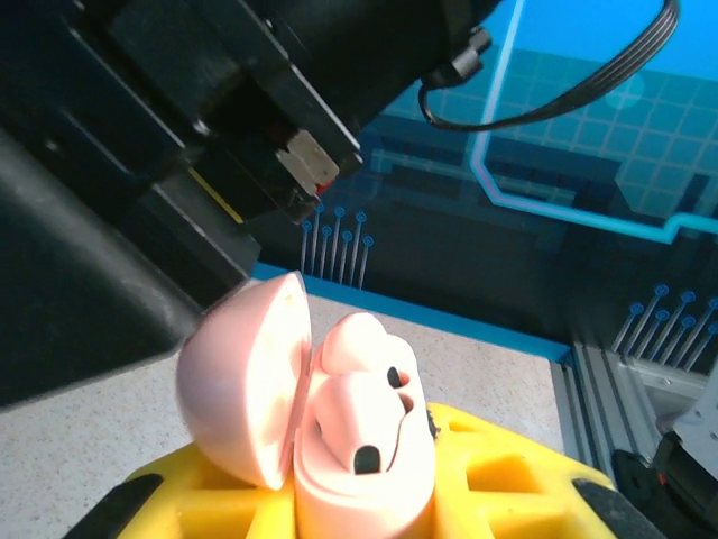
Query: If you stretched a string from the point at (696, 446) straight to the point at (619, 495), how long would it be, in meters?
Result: 0.397 meters
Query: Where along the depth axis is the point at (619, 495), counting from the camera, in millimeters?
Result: 57 millimeters
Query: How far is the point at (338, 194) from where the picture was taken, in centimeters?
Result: 70.7 centimeters
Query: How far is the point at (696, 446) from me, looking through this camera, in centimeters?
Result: 35.2 centimeters
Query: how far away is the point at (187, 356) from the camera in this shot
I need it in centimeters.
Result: 6.1 centimeters
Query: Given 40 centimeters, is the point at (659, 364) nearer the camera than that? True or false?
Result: False
